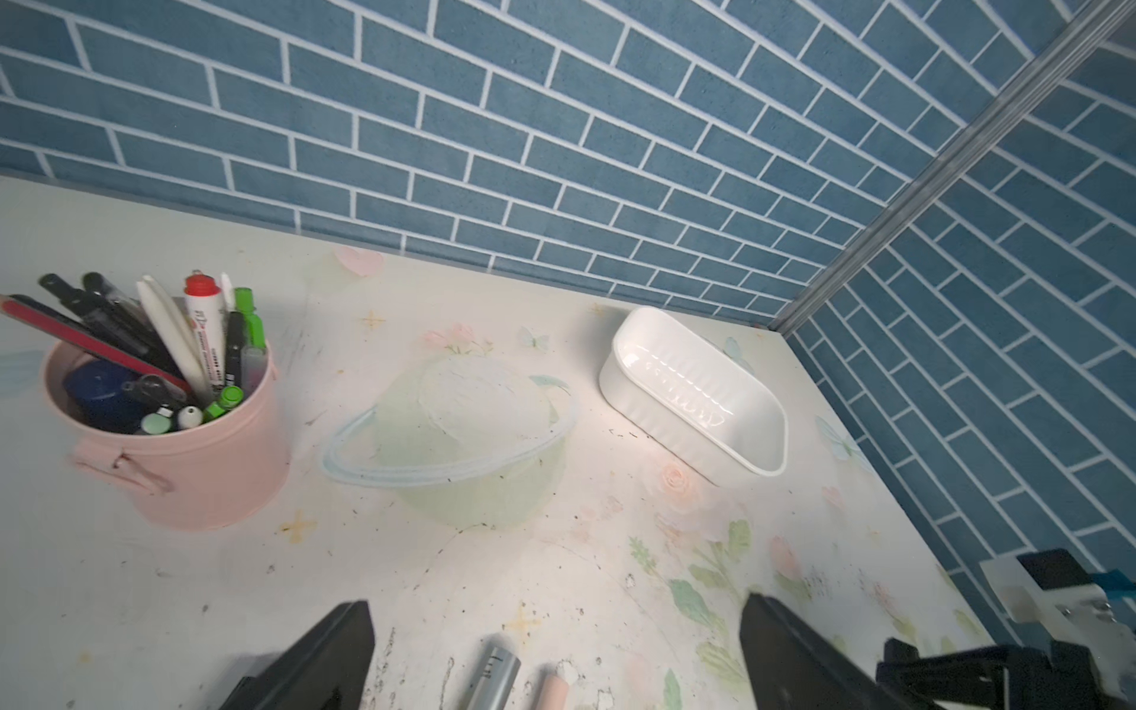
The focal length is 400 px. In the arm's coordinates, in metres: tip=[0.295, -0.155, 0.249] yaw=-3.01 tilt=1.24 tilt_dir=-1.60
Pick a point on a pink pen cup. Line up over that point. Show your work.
Pink pen cup: at (178, 454)
Spot straight below the gripper: (404, 707)
Offset right in the image ≈ -0.152 m
Offset up in the image ≈ 0.089 m
Image right, in the arm's axes = (cos(yaw), sin(yaw)) = (cos(-3.01), sin(-3.01)) = (-0.991, -0.131)
Image up, in the arm's axes = (-sin(yaw), cos(yaw)) = (0.131, -0.991)
Move = offset right × image right + offset up × image up = -0.152 × (-0.991, -0.131) + 0.089 × (0.131, -0.991) = (0.162, -0.068) m
New position = tip + move = (0.295, -0.155) + (0.162, -0.068) = (0.457, -0.223) m
Length of the move = √(0.162² + (-0.068)²) = 0.176 m
Already lined up (within 0.02 m)? 0.176 ≥ 0.02, so no
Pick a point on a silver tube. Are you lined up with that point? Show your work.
Silver tube: at (495, 675)
Spot straight below the gripper: (404, 707)
Offset right in the image ≈ 0.057 m
Offset up in the image ≈ 0.017 m
Image right, in the arm's axes = (cos(yaw), sin(yaw)) = (cos(-3.01), sin(-3.01)) = (-0.991, -0.131)
Image up, in the arm's axes = (-sin(yaw), cos(yaw)) = (0.131, -0.991)
Move = offset right × image right + offset up × image up = 0.057 × (-0.991, -0.131) + 0.017 × (0.131, -0.991) = (-0.054, -0.024) m
New position = tip + move = (0.295, -0.155) + (-0.054, -0.024) = (0.241, -0.179) m
Length of the move = √((-0.054)² + (-0.024)²) = 0.059 m
Lined up (within 0.02 m)? 0.059 ≥ 0.02, so no
